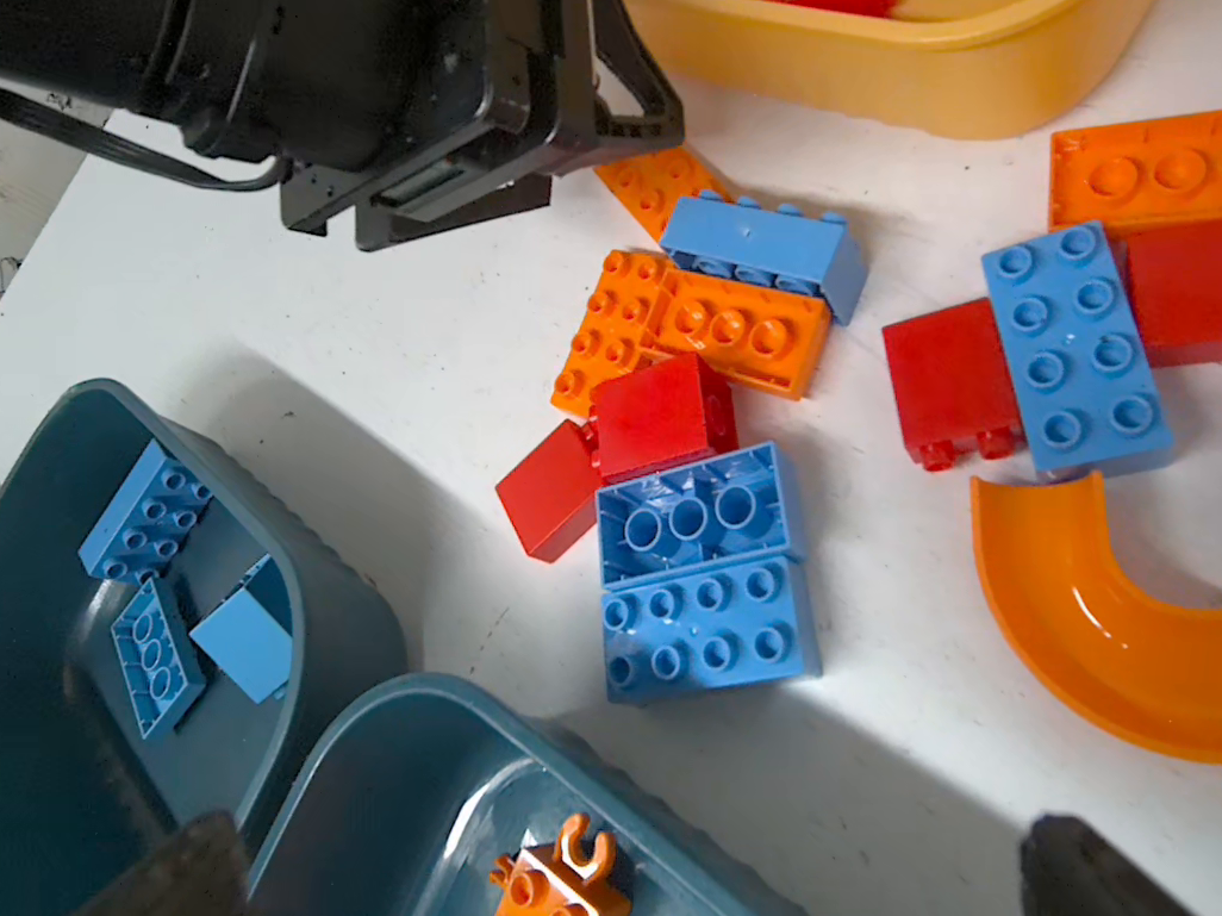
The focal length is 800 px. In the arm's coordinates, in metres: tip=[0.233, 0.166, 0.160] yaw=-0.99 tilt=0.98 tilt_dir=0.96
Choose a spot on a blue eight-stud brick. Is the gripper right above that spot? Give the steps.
Blue eight-stud brick: pixel (1070, 347)
Where the gripper would land: (888, 804)
Gap right in the picture ≈ 0.066 m
Gap up in the picture ≈ 0.105 m
Picture right, in the arm's axes = (cos(yaw), sin(yaw)) = (cos(-0.99), sin(-0.99)) = (0.549, -0.836)
Picture up, in the arm's axes = (-sin(yaw), cos(yaw)) = (0.836, 0.549)
Move = gap right × picture right + gap up × picture up = 0.066 × (0.549, -0.836) + 0.105 × (0.836, 0.549) = (0.124, 0.002) m
New position = tip + move = (0.233, 0.166) + (0.124, 0.002) = (0.357, 0.168) m
Distance to move = √(0.124² + 0.002²) = 0.124 m
Lined up (within 0.02 m)? 0.124 ≥ 0.02, so no
